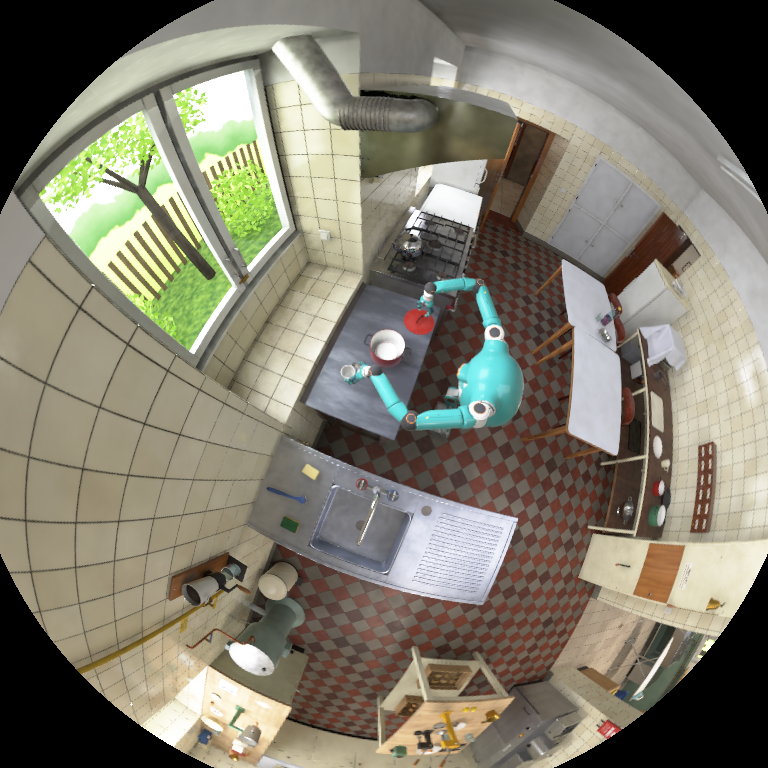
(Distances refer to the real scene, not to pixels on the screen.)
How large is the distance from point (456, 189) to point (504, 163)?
0.836 m

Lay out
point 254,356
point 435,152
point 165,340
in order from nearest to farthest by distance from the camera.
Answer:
point 435,152 < point 165,340 < point 254,356

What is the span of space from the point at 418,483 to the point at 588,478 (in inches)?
80.92

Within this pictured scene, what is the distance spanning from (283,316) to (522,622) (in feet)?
12.167

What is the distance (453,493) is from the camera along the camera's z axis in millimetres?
2060

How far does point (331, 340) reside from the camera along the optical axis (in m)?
1.593

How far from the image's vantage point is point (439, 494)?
2.056 meters

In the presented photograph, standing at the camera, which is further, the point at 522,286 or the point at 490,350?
the point at 522,286

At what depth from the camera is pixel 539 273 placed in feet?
10.053

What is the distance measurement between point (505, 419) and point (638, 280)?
3190mm

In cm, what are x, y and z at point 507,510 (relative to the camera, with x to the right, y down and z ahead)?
(117.5, 120.4, 200.3)

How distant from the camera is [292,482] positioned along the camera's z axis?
1264mm

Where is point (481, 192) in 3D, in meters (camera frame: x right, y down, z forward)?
(1.525, -2.996, 2.959)

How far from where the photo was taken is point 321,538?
130.5 centimetres

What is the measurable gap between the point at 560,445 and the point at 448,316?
6.252 ft

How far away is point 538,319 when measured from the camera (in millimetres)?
2752

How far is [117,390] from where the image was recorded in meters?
0.329

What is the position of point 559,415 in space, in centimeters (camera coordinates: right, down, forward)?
(195.4, 35.1, 233.6)

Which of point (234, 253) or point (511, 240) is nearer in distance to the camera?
point (234, 253)

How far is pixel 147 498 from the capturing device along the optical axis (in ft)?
1.468

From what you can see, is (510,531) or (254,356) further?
(254,356)

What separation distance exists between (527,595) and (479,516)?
1.778m

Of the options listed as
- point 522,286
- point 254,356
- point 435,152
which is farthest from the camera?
point 522,286
